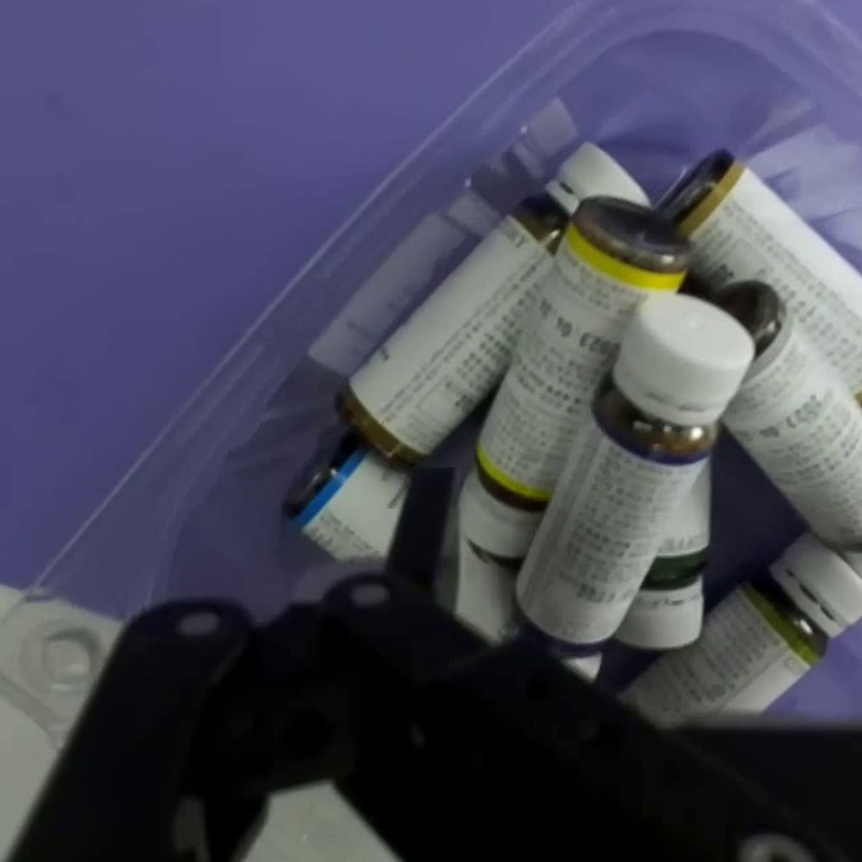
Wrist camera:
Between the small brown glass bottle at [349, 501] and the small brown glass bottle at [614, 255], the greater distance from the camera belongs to the small brown glass bottle at [349, 501].
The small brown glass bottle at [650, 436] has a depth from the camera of 16.9cm.
